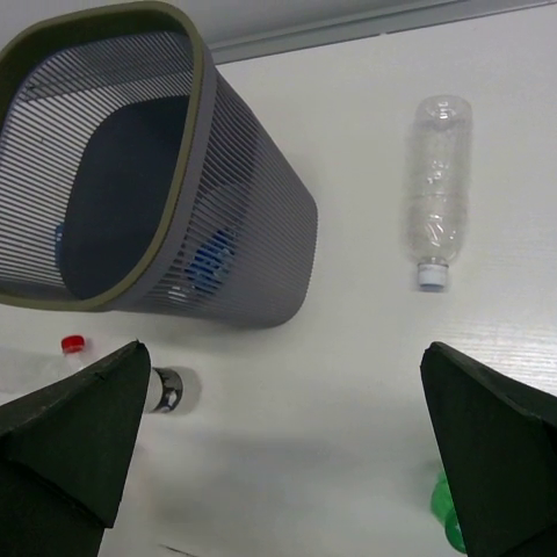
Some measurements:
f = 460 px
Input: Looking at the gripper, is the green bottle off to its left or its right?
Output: right
